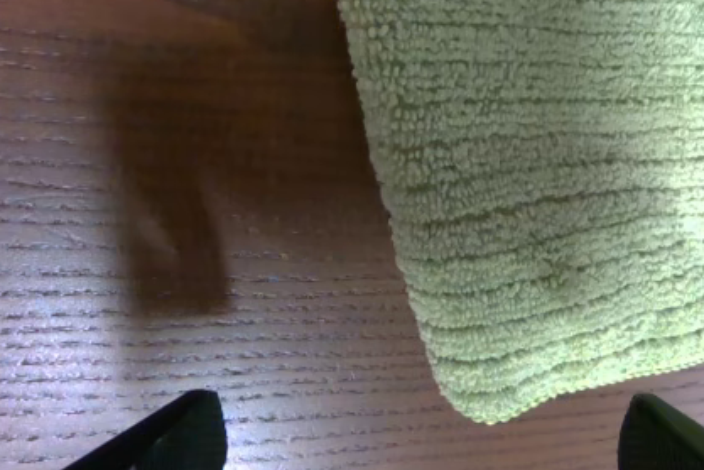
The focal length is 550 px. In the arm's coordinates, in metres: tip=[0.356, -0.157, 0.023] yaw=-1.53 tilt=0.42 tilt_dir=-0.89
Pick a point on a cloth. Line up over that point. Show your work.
Cloth: pixel (659, 124)
Going straight down, the gripper lands at: (365, 344)
Gap right in the picture ~ 0.074 m
Gap up in the picture ~ 0.050 m
Picture right, in the arm's axes = (cos(yaw), sin(yaw)) = (cos(-1.53), sin(-1.53)) = (0.041, -0.999)
Picture up, in the arm's axes = (-sin(yaw), cos(yaw)) = (0.999, 0.041)
Move = gap right * picture right + gap up * picture up = 0.074 * (0.041, -0.999) + 0.050 * (0.999, 0.041) = (0.053, -0.072) m
Target = tip + move = (0.356, -0.157) + (0.053, -0.072) = (0.409, -0.229) m
Distance to move = sqrt(0.053**2 + (-0.072)**2) = 0.089 m
Already lined up (within 0.02 m)? 0.089 >= 0.02, so no
